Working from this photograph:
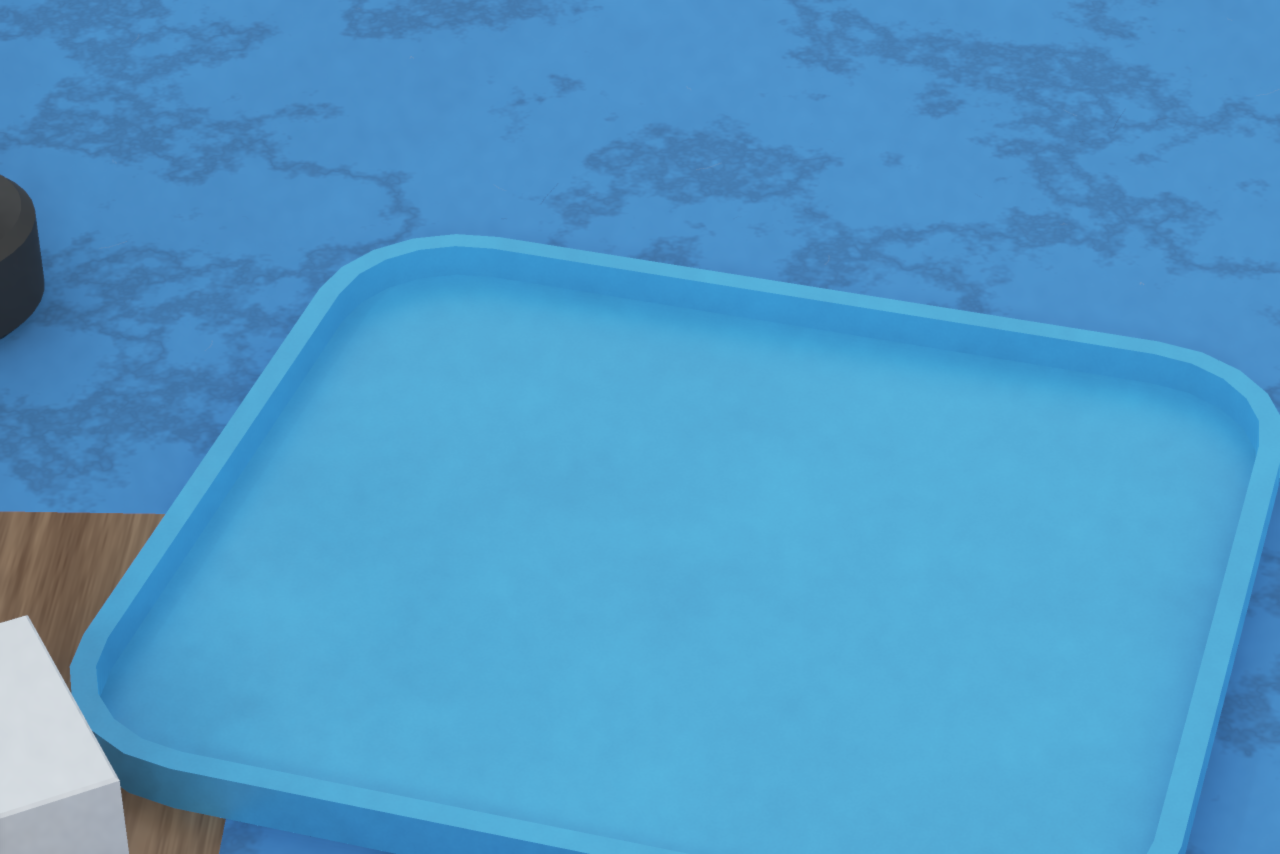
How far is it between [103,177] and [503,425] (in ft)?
0.685

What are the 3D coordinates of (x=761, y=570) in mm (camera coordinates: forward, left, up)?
(996, -35, -42)

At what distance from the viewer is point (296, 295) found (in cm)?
112.1

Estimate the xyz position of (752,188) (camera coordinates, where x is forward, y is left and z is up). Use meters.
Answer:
(1.172, -0.038, 0.082)

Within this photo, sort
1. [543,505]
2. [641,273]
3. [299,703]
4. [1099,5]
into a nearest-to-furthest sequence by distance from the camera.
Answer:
[299,703] → [543,505] → [641,273] → [1099,5]

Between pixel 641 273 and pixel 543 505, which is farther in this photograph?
pixel 641 273

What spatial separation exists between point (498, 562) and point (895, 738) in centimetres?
13.6

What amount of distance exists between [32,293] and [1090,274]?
34.5 cm

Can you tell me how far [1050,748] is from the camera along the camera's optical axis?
0.932 metres

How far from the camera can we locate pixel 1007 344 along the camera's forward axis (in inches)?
42.46

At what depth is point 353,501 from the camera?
102.5cm

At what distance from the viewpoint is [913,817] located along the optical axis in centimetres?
91.0

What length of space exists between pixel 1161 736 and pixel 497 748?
181 millimetres

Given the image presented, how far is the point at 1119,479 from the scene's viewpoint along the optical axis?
103.0 cm

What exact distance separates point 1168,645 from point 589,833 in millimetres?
179

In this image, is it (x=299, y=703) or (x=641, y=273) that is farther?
(x=641, y=273)

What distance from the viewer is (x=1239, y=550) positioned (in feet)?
3.228

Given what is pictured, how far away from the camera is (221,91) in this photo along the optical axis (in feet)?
4.031

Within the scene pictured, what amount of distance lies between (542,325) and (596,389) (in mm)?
40

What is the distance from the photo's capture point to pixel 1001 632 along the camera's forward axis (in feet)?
3.190

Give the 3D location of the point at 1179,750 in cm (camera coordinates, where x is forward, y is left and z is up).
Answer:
(91.4, -14.4, -8.6)

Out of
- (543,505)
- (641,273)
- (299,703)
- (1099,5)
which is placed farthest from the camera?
(1099,5)
